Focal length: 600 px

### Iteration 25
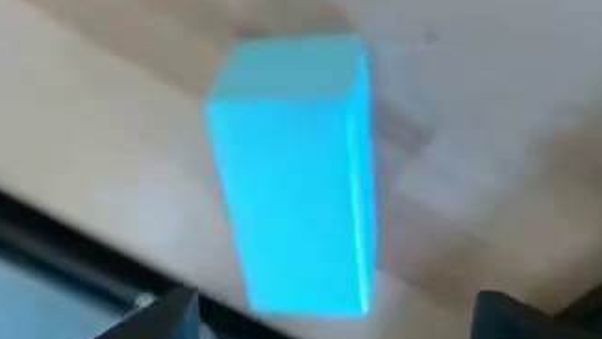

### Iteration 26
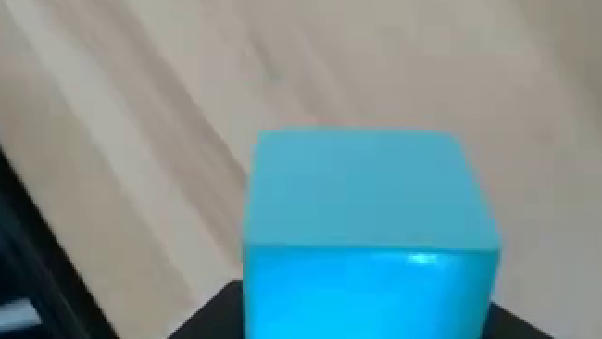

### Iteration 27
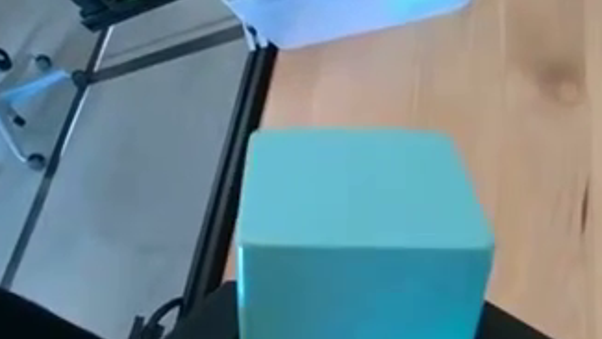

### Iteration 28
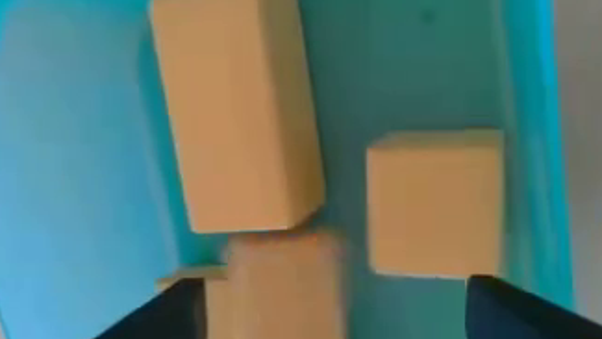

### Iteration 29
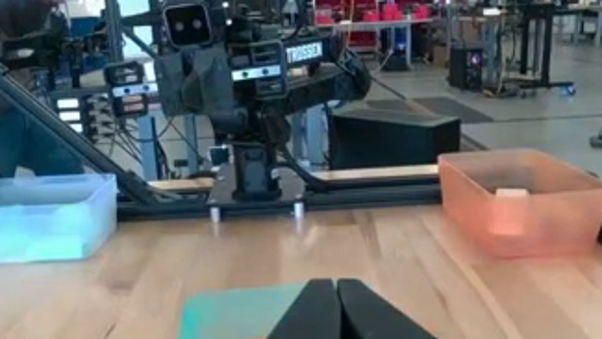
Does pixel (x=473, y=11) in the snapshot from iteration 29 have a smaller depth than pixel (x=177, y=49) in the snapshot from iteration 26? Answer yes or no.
No.
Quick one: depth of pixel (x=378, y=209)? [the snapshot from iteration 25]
169 mm.
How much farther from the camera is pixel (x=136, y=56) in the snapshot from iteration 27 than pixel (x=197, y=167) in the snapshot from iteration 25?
2132 mm.
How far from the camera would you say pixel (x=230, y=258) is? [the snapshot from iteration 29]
644 mm.
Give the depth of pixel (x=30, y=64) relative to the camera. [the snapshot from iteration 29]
1957 mm.
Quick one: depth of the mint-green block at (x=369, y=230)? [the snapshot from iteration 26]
71 mm.
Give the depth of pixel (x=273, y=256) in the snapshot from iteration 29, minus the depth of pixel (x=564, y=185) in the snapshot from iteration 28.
488 mm.
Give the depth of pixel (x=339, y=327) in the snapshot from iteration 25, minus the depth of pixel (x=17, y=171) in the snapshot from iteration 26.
-59 mm.
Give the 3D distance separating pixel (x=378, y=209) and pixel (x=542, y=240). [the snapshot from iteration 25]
45 mm.
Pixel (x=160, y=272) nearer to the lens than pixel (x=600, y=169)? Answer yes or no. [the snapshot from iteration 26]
No.
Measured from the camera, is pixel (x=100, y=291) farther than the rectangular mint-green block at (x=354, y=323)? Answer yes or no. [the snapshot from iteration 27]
Yes.
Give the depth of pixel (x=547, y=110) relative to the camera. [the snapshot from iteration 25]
143 mm.
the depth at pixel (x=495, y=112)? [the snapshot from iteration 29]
5162 mm.
